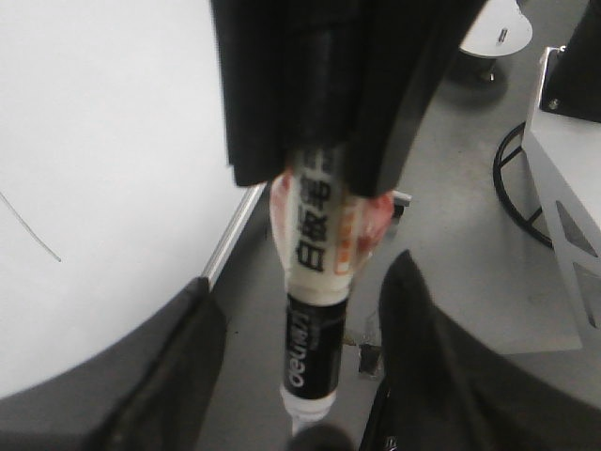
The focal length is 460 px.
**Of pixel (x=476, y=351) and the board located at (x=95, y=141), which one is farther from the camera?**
The board located at (x=95, y=141) is deeper.

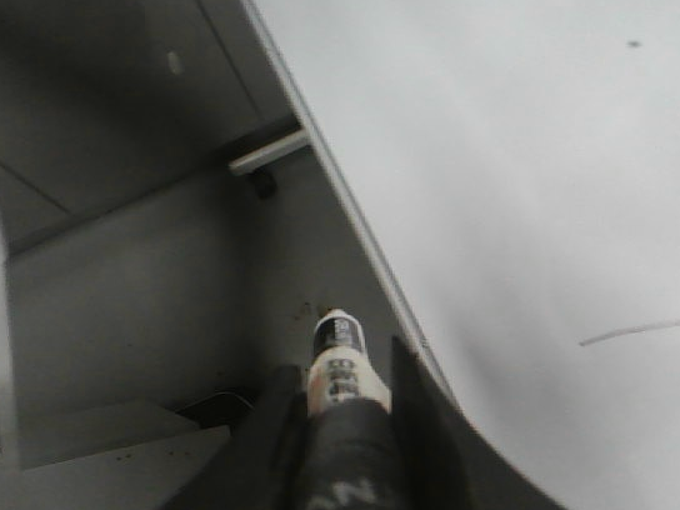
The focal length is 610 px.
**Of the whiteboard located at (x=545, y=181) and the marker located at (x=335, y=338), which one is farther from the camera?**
The whiteboard is deeper.

